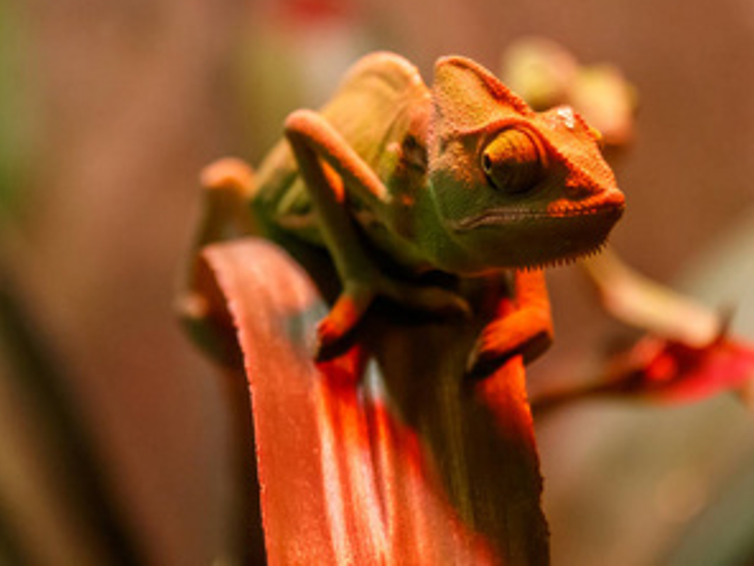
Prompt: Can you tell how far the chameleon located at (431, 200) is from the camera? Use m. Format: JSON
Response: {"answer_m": 0.242}

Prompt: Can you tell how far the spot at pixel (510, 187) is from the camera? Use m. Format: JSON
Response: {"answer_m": 0.228}

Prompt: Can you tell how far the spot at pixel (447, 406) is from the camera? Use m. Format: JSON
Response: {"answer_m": 0.233}

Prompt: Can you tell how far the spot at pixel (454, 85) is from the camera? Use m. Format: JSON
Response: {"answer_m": 0.235}

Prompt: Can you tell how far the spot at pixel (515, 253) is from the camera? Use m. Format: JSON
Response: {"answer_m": 0.233}

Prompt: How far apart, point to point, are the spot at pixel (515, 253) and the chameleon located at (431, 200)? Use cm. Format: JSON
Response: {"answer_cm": 1.6}

